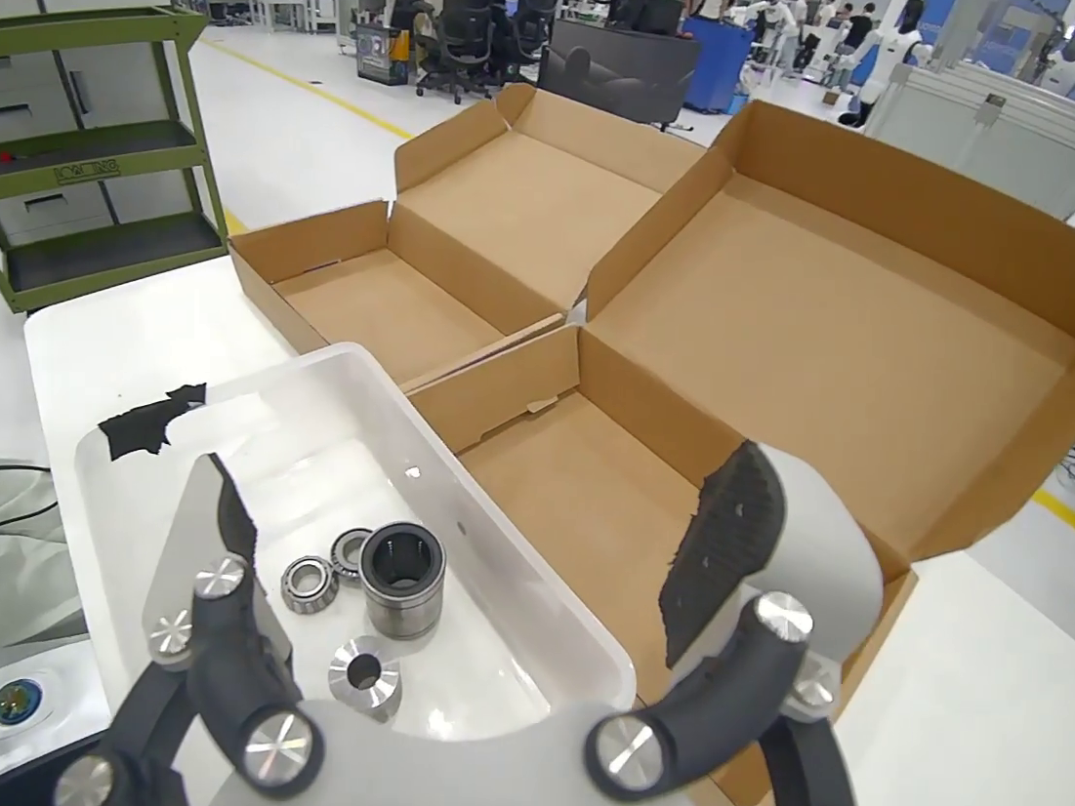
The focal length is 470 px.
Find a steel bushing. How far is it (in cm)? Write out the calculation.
Pixel: (401, 558)
Edge pixels: (403, 522), (403, 638)
Apparent size = 638 - 522 = 116 px
True size ≈ 7.5 cm
Depth = focal length * true size / apparent size = 470 * 7.5 / 116 = 30.4 cm
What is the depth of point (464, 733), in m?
0.276
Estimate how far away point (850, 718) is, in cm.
28.8
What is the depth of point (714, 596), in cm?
8.3
